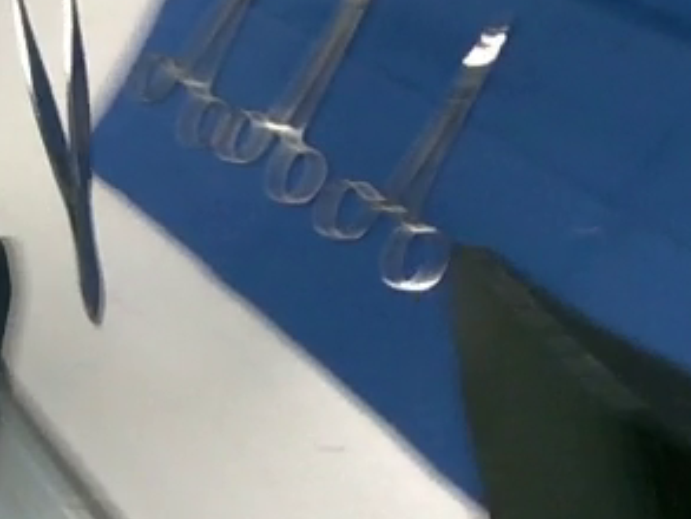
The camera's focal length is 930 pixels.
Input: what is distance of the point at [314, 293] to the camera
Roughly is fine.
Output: That's 44cm.
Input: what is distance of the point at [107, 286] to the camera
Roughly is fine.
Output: That's 51cm.
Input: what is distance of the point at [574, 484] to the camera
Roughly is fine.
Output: That's 10cm.
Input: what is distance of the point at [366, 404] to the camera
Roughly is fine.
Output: That's 42cm.
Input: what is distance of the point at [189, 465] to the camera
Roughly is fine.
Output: That's 47cm.
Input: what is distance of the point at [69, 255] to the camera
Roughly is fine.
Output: That's 53cm.
